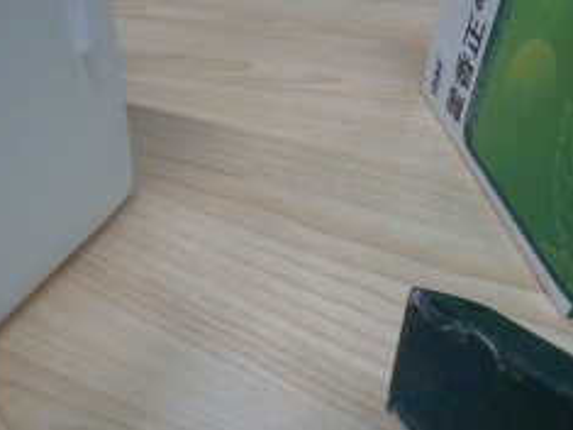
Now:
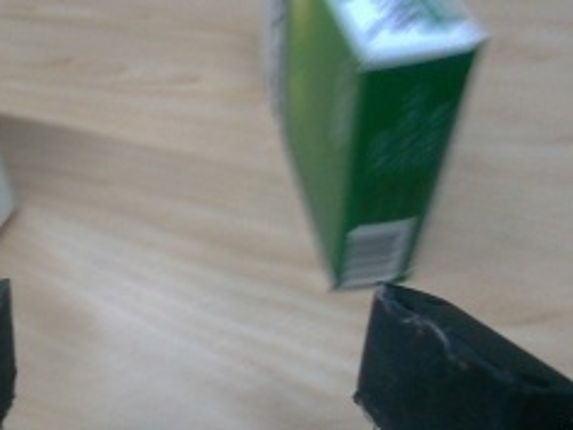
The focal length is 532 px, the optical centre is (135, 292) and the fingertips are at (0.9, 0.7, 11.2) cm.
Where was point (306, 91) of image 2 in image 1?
[546, 65]
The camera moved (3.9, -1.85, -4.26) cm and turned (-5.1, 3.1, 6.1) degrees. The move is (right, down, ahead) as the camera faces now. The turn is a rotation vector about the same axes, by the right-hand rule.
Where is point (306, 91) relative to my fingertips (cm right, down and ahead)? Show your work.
Same point in image 1: (546, 65)
Lens distortion: small
With the camera's turn undone = (546, 65) rotated by (5.1, -3.1, -6.1) degrees = (491, -25)
Parallax in x = 491 - 306 = 185 px
Pixels from centre = 491 - 135 = 356 px
Depth = (focal length · move right - pixels from centre · move ahead) / parallax = (532 · 3.9 - 356 · (-4.26)) / 185 = (2074.8 - (-1516.56)) / 185 = 3591.36 / 185 = 19.4 cm
Right of the camera = (x - centre x) · depth / focal length = (306 - 135) · 19.4 / 532 = 6.2 cm
Down from the camera = (y - centre y) · depth / focal length = (91 - 292) · 19.4 / 532 = -7.3 cm
Offset = (right, down, depth) - fingertips = (6.2, -7.3, 19.4) - (0.9, 0.7, 11.2) = (5.3, -8.0, 8.2) cm
Between the fingers? no
